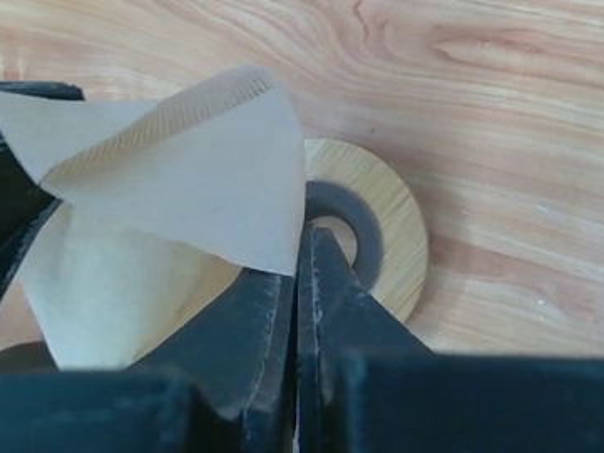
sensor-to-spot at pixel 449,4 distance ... 0.326 meters
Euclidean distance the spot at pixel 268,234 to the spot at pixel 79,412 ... 0.098 meters
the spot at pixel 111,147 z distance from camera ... 0.142 meters
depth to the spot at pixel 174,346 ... 0.087 meters
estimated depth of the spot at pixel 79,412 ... 0.034 meters
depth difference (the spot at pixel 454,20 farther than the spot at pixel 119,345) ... 0.147 meters
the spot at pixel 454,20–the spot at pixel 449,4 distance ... 0.008 meters
